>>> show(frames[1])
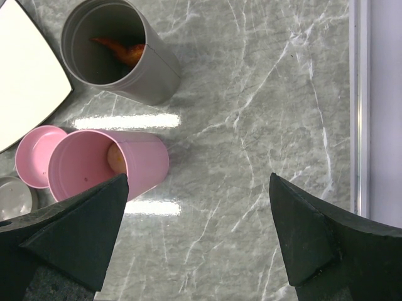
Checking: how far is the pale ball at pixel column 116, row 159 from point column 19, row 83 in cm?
about 24.3 cm
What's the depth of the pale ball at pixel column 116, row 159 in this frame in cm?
about 41.3 cm
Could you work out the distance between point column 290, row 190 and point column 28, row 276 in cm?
about 10.0 cm
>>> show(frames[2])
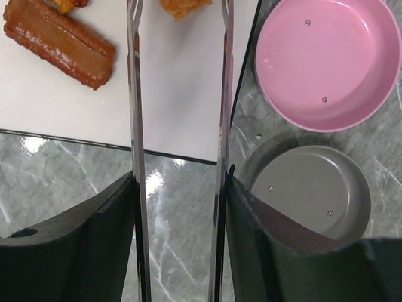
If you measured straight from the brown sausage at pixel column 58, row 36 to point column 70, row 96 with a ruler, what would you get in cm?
about 4.3 cm
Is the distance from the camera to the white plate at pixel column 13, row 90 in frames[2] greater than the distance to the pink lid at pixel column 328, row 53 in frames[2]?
no
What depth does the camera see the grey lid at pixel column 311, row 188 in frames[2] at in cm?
about 28.5 cm
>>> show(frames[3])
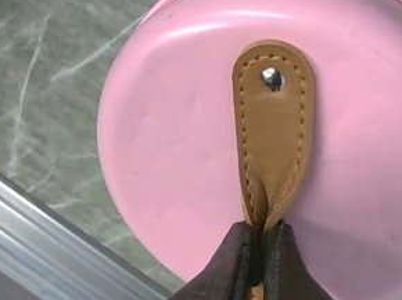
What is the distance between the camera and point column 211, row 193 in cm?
about 15.1 cm
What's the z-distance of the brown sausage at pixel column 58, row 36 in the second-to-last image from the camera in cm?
about 18.9 cm
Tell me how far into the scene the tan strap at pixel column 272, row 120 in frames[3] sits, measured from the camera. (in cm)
about 13.0 cm
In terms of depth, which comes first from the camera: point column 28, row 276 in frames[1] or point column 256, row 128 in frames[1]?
point column 28, row 276 in frames[1]
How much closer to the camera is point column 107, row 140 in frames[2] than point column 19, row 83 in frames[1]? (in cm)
22.6 cm
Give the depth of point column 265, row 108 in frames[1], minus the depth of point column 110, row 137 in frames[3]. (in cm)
25.0 cm
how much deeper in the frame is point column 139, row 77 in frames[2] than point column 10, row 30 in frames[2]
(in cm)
about 4.0 cm
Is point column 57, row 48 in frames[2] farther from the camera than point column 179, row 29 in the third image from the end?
no
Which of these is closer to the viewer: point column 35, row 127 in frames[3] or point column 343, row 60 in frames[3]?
point column 343, row 60 in frames[3]
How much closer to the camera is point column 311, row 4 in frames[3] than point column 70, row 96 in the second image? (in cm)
9.4 cm
